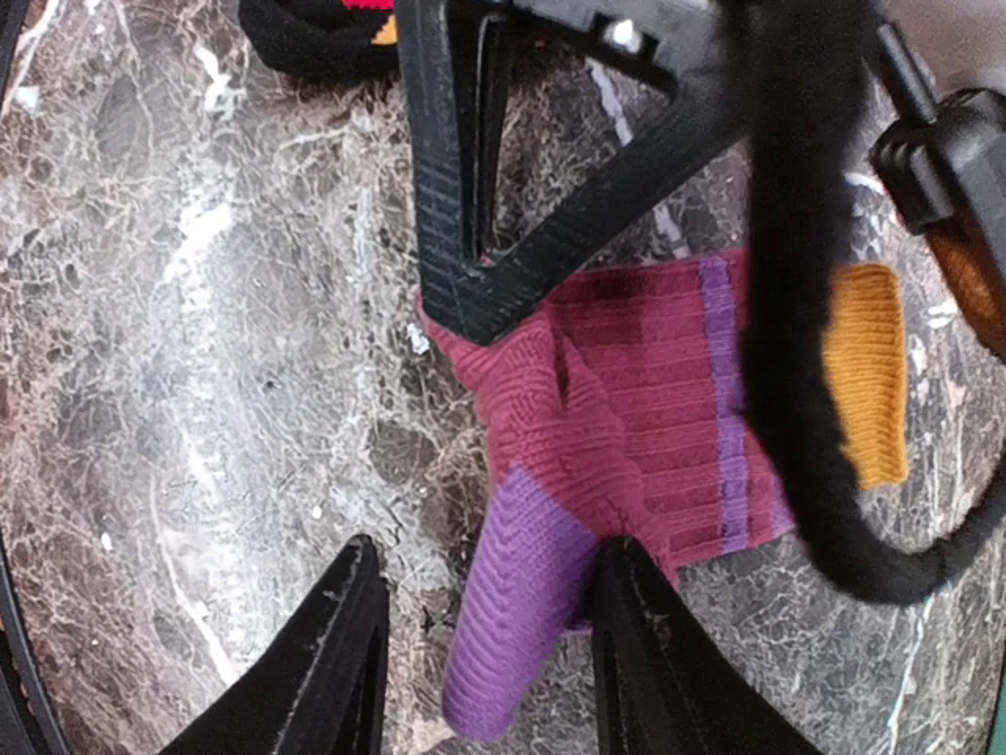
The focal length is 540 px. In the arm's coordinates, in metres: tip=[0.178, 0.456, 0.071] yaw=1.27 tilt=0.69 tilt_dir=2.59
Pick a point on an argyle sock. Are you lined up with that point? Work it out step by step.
Argyle sock: at (693, 478)
Where the gripper would land if lowered vertically: (449, 508)
Gap right in the image ≈ 0.066 m
Gap up in the image ≈ 0.007 m
Image right, in the arm's axes = (cos(yaw), sin(yaw)) = (cos(1.27), sin(1.27)) = (0.296, 0.955)
Image up, in the arm's axes = (-sin(yaw), cos(yaw)) = (-0.955, 0.296)
Move = gap right * image right + gap up * image up = 0.066 * (0.296, 0.955) + 0.007 * (-0.955, 0.296) = (0.013, 0.065) m
Target = tip + move = (0.178, 0.456) + (0.013, 0.065) = (0.191, 0.521) m
Distance to move = sqrt(0.013^2 + 0.065^2) = 0.066 m
Lined up (within 0.02 m)? 0.066 >= 0.02, so no
